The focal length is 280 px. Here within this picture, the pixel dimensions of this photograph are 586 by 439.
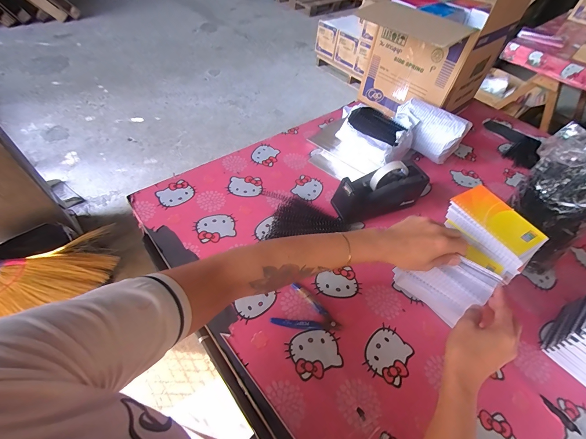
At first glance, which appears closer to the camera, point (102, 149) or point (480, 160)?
point (480, 160)

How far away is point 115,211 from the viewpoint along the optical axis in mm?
1765

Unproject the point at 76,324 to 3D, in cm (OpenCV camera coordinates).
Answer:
(-17.6, 8.6, 22.7)

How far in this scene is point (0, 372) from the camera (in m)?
0.177

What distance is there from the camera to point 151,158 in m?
2.105

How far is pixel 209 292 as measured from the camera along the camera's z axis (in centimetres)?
31.6

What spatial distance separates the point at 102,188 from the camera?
6.186ft

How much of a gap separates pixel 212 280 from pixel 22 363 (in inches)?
6.39

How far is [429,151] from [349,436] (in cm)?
69.4

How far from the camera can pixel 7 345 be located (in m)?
0.189

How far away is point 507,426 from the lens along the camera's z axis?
0.423 m

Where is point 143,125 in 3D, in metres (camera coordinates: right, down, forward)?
(-1.264, -0.797, 2.357)

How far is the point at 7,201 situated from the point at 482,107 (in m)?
1.905

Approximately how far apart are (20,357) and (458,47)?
97.0cm

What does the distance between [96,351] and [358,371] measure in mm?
373

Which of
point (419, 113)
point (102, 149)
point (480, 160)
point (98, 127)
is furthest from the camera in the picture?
point (98, 127)

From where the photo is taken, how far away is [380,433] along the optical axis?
0.403m

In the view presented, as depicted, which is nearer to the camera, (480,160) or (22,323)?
(22,323)

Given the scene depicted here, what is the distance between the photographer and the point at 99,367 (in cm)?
23.3

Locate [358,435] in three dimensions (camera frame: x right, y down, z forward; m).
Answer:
(0.094, 0.310, 0.400)

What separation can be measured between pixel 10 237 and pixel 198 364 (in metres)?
0.985

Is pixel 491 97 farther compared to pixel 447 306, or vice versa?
pixel 491 97

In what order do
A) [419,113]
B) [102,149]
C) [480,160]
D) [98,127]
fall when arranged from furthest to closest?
[98,127], [102,149], [480,160], [419,113]
